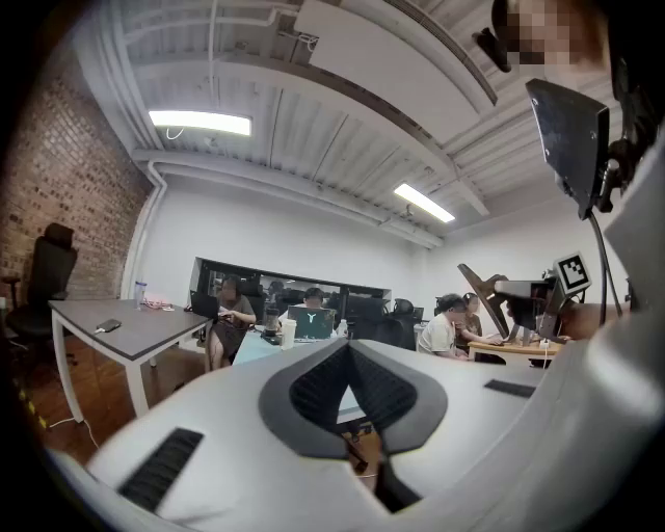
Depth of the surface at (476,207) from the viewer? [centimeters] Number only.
190.2

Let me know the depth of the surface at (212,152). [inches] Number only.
62.8

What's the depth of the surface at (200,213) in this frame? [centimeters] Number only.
179.4

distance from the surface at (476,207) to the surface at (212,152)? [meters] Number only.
4.043

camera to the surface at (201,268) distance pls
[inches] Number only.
74.3

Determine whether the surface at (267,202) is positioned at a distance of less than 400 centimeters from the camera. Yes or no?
yes

